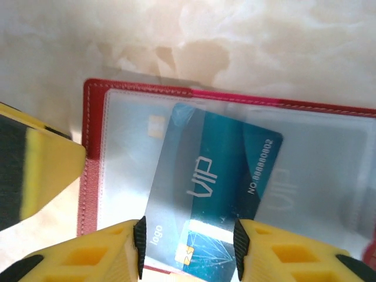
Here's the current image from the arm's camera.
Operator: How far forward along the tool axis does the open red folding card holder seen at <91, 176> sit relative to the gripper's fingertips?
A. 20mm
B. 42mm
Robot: B
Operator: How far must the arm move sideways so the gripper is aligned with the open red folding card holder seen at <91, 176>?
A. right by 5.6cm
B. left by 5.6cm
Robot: B
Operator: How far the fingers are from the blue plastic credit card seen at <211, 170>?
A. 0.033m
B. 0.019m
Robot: A
